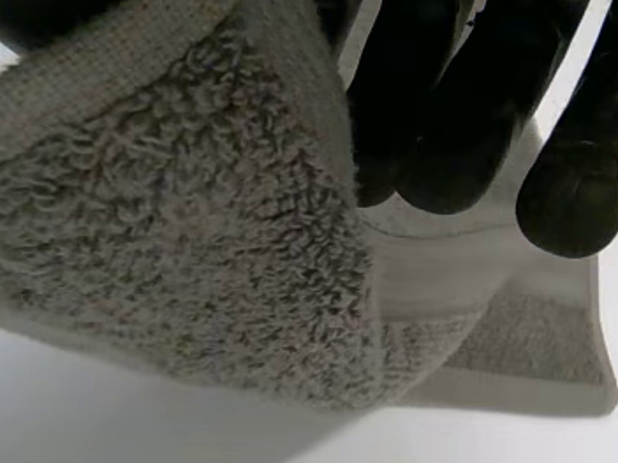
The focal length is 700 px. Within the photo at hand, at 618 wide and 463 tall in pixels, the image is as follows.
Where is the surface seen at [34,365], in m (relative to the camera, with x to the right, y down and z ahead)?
(-0.094, 0.046, 0.241)

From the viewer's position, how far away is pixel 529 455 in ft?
1.102

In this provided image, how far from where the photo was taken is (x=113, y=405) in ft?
0.814

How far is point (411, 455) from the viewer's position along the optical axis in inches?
11.82

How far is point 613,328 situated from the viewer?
1.362 ft

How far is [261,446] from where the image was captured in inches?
10.54

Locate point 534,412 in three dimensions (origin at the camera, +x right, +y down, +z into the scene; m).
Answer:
(0.116, 0.094, 0.348)

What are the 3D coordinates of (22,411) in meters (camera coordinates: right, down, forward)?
(-0.095, 0.060, 0.233)

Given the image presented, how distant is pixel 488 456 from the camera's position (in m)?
0.322

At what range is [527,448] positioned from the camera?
338 mm

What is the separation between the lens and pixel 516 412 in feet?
1.119

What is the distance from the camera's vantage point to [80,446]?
0.237 m
